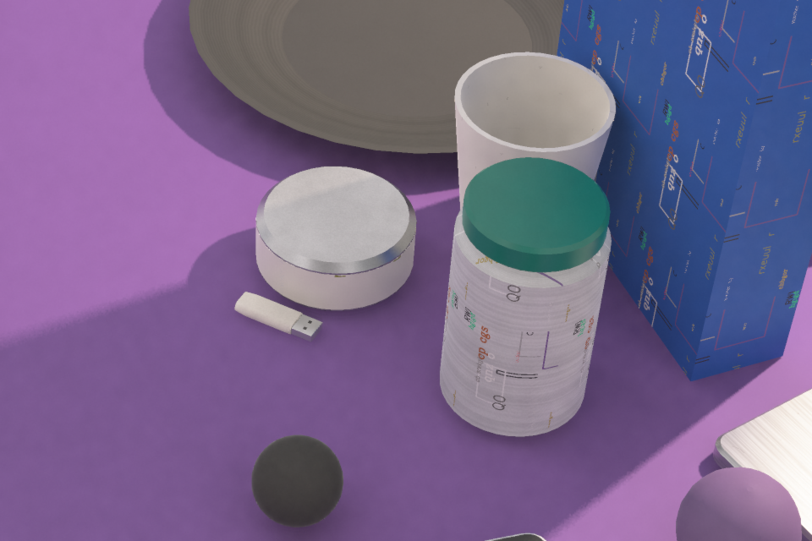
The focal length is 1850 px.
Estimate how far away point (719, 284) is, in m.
0.903
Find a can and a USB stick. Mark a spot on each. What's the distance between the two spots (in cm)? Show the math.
Can: at (335, 238), depth ≈ 96.1 cm
USB stick: at (278, 316), depth ≈ 95.6 cm
Offset across the image ≈ 5.0 cm
Depth offset = 96.1 - 95.6 = 0.5 cm
Distance = sqrt(offset across the image^2 + depth offset^2) = sqrt(5.0^2 + 0.5^2) = 5.0 cm
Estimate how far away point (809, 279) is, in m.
1.011
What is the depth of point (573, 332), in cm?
86.7
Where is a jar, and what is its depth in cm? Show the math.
Location: (524, 296)
Edge pixels: (499, 433), (545, 159)
Size in pixels = sqrt((545 - 499)^2 + (433 - 159)^2) = 278 px
Physical size ≈ 13.8 cm
Depth = focal length * physical size / size in pixels = 1850 * 13.8 / 278 = 91.8 cm
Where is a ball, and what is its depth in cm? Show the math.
Location: (297, 481)
Edge pixels: (297, 435), (297, 527)
Size in pixels = 527 - 435 = 92 px
Physical size ≈ 4.2 cm
Depth = focal length * physical size / size in pixels = 1850 * 4.2 / 92 = 84.5 cm
